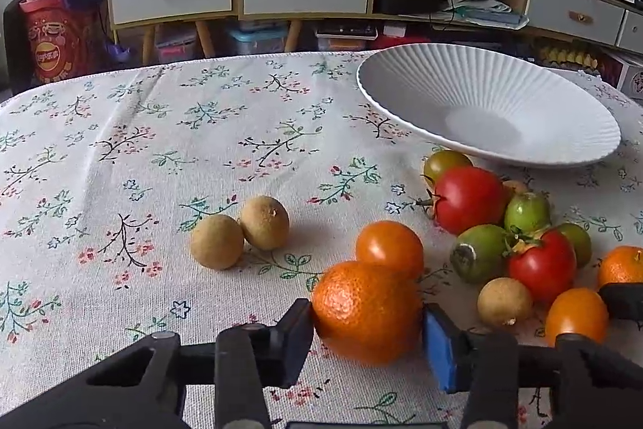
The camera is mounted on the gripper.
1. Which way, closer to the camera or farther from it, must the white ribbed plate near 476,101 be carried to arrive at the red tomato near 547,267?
closer
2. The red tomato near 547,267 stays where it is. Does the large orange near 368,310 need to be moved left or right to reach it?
right
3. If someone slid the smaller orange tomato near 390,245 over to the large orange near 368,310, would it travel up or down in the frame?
down
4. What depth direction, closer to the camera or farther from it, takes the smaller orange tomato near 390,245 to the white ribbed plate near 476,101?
farther
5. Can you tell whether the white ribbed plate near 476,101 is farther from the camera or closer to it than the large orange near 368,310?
farther
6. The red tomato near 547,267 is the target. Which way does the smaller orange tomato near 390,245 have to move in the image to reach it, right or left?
right
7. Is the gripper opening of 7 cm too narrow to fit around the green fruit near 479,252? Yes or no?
no
